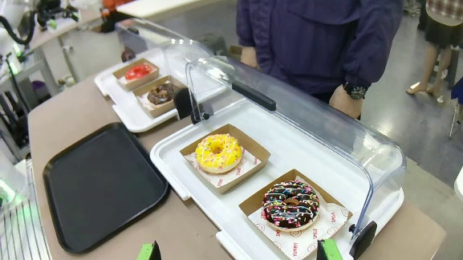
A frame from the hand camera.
Guess how far the tray near 102,182 is from the lens. Answer in a sentence.
Answer: In this image, the depth of the tray near 102,182 is roughly 22.7 inches.
Would you mind estimating how wide the donut near 291,202 is? Answer in a sentence.
Answer: The width across the donut near 291,202 works out to 3.6 inches.
What is the distance between the camera and the shallow brown cardboard holder near 250,146? Answer in a sentence.
Answer: In this image, the depth of the shallow brown cardboard holder near 250,146 is roughly 23.4 inches.
